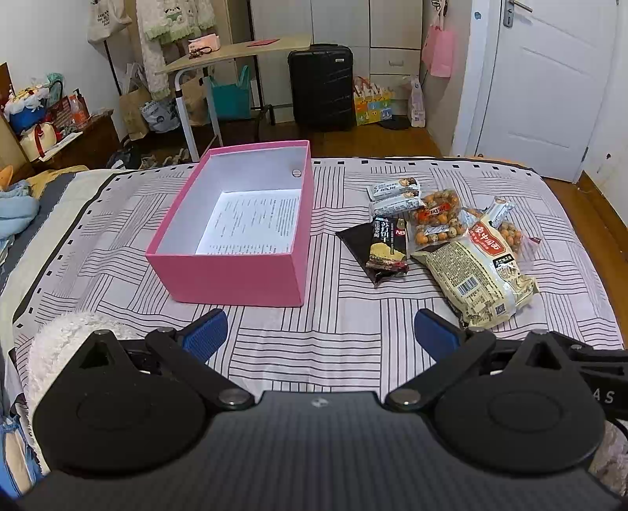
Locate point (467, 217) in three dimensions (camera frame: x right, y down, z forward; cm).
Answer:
(26.0, -4.6, 46.2)

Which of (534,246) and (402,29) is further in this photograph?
(402,29)

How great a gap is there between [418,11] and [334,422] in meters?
2.043

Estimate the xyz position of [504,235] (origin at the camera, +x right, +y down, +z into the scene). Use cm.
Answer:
(31.6, -1.5, 42.4)

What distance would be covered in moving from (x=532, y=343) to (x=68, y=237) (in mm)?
861

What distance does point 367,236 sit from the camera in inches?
18.74

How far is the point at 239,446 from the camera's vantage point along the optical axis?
0.142 feet

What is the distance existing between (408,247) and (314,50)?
1419 millimetres

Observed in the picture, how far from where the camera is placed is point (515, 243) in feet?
1.359

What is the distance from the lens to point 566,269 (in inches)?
15.42

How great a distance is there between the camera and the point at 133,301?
41.0cm

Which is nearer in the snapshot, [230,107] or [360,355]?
[360,355]

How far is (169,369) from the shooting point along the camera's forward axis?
2.73 inches

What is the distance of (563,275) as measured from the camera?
385mm

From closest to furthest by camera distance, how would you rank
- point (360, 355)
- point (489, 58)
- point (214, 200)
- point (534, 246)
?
point (360, 355)
point (534, 246)
point (214, 200)
point (489, 58)

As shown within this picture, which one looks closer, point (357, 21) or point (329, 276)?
point (329, 276)

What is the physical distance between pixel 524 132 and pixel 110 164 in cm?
208.2

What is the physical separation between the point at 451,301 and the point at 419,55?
182.2 centimetres

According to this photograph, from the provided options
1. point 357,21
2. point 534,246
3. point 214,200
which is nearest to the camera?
point 534,246

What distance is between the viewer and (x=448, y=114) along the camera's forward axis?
1355mm

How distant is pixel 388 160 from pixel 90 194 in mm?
852

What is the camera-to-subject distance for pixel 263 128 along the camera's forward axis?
1.804 metres

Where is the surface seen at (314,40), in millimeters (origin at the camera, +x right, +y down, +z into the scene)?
(-17, -1226, 1465)
